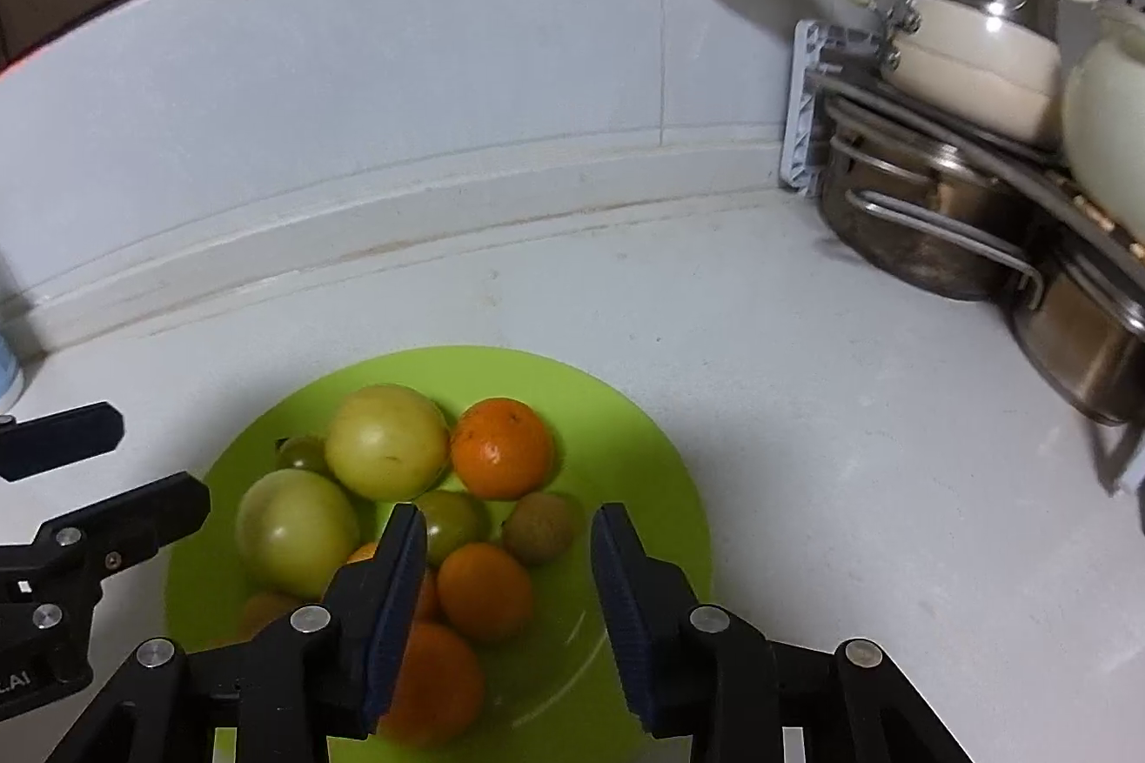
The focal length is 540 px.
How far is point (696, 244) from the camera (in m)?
0.370
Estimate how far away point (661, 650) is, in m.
0.073
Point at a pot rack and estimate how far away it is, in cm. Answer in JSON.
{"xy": [831, 55], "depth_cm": 32.8}
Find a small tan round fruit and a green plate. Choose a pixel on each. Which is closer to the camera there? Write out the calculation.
Small tan round fruit: pixel (541, 526), depth ≈ 18.6 cm
Green plate: pixel (555, 731), depth ≈ 13.8 cm
Depths: 13.8 < 18.6
Closer to the camera: green plate
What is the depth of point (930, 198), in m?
0.265
